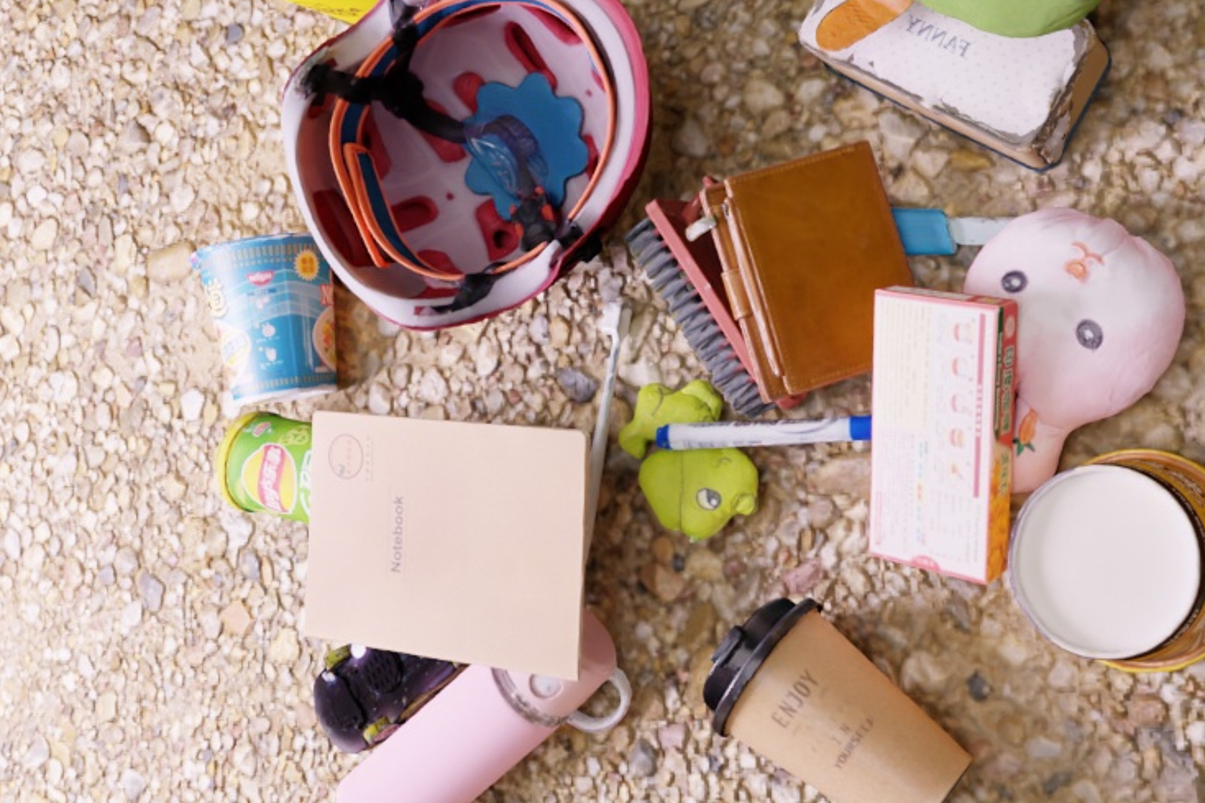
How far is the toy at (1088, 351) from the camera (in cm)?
83.1
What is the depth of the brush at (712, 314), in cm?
90.2
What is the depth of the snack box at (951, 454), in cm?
83.2
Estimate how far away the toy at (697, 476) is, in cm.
92.6
